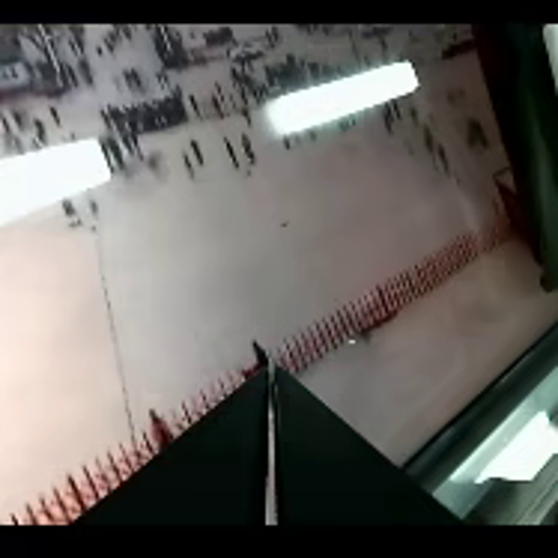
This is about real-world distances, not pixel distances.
The point at (329, 55) and the point at (237, 88) sit about 12.4 cm from each other.
The point at (329, 55) is at a depth of 66.1 cm.
Between the point at (529, 284) and the point at (359, 410), the object deeper in the scene is the point at (529, 284).
